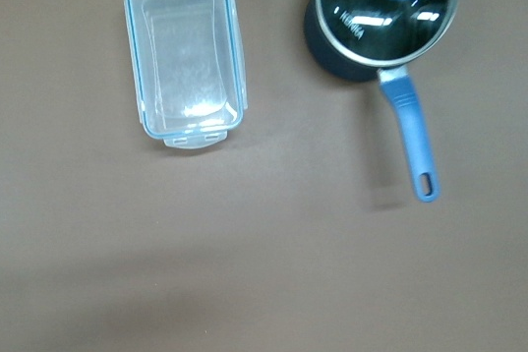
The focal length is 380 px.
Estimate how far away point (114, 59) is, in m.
0.549
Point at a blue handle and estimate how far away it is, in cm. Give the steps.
Position in the image: (397, 87)
Edge pixels: (392, 69), (434, 199)
Span in the image = √((434 − 392)² + (199 − 69)²) = 137 px
Real span ≈ 16.8 cm
Distance = focal length × real span / span in the image = 380 × 16.8 / 137 = 46.6 cm
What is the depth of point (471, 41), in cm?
53.8
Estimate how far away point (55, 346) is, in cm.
58.8
